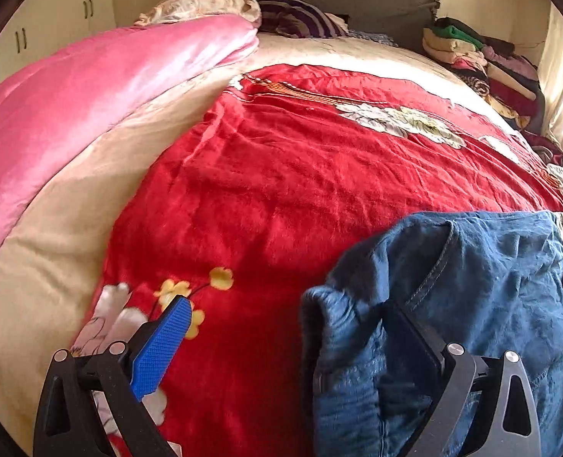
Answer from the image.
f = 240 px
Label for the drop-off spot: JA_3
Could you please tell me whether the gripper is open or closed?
The gripper is open, with its two jaws apart.
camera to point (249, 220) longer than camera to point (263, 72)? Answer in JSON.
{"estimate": false}
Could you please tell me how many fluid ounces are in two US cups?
Two US cups contain 16 US fluid ounces.
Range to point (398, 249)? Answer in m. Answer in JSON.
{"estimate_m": 0.132}
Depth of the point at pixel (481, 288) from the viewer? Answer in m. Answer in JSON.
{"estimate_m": 0.105}
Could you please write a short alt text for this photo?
A gripper reaches over a red floral cloth with a piece of dark blue fabric lying on it.
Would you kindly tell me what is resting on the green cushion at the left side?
That cushion is pink, not green.
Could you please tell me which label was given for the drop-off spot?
The label given for the drop-off spot is JA_3.
